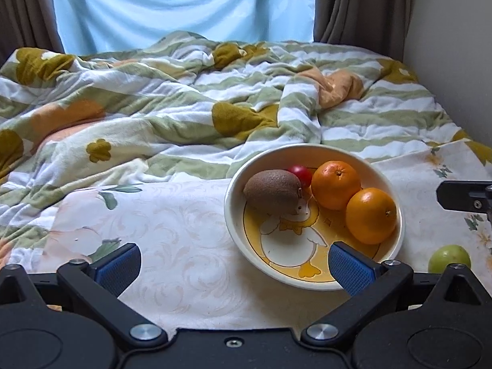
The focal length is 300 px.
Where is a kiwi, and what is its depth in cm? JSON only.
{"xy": [273, 191], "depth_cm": 31.3}
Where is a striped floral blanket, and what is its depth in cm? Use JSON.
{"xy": [188, 106], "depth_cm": 77.6}
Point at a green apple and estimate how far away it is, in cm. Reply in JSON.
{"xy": [447, 255], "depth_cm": 24.0}
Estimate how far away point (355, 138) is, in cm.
73.6
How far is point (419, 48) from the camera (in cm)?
105.6
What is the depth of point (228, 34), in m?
1.382
